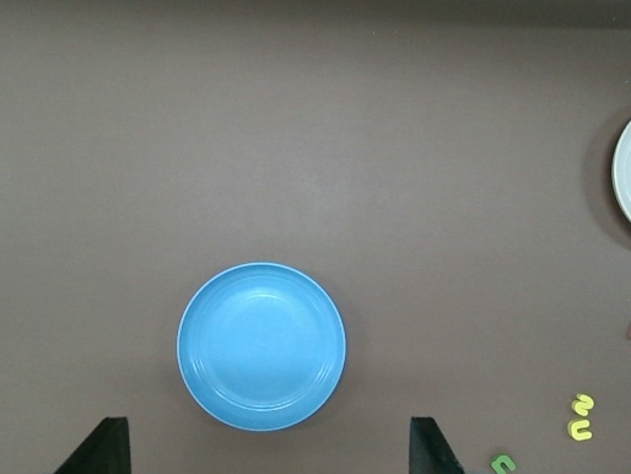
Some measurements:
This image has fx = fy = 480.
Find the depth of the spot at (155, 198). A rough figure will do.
I'd say 58 cm.
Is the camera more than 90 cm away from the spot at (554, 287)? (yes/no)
No.
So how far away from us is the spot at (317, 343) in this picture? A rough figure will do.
Depth: 57 cm.
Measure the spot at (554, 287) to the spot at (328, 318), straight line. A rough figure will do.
Straight line: 28 cm.
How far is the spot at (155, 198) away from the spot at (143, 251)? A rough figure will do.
~7 cm
